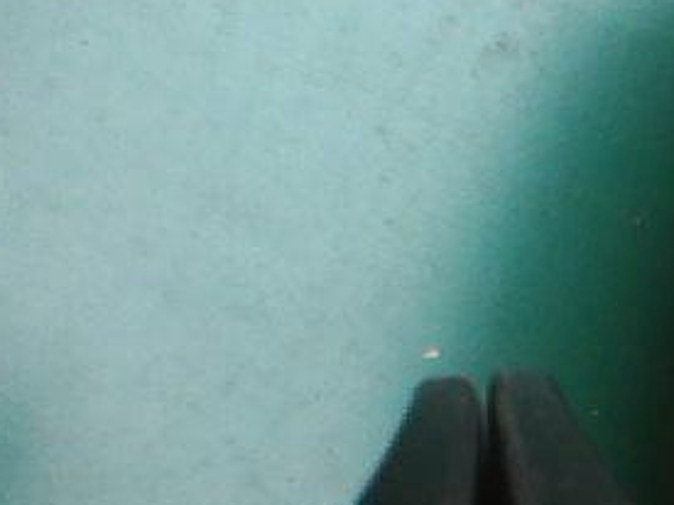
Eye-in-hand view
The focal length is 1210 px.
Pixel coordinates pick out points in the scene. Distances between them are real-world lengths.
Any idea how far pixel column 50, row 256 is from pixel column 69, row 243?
0.4 centimetres

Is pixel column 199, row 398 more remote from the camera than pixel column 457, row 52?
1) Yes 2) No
2

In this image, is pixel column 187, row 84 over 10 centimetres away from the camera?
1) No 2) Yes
2

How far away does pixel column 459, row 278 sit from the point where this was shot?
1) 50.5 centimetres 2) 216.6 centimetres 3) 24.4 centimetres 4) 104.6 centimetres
3

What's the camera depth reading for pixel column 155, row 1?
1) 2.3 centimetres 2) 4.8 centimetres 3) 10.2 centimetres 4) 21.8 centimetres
4

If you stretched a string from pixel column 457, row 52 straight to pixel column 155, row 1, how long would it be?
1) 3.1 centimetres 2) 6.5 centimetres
2

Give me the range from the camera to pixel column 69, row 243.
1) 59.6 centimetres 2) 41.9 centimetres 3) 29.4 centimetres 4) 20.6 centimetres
4

